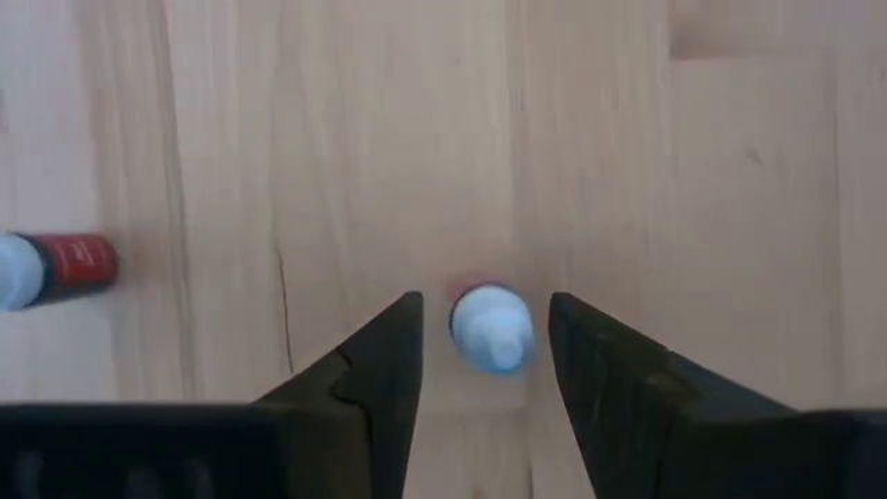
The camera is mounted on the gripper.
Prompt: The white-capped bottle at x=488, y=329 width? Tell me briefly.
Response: Edge to edge, the white-capped bottle at x=488, y=329 spans 2.0 centimeters.

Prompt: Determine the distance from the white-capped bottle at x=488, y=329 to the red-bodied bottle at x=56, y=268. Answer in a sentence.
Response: The segment joining the white-capped bottle at x=488, y=329 and the red-bodied bottle at x=56, y=268 has a length of 10.1 centimeters.

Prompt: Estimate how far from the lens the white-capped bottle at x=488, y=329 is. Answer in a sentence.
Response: The distance between the lens and the white-capped bottle at x=488, y=329 is 10.2 centimeters.

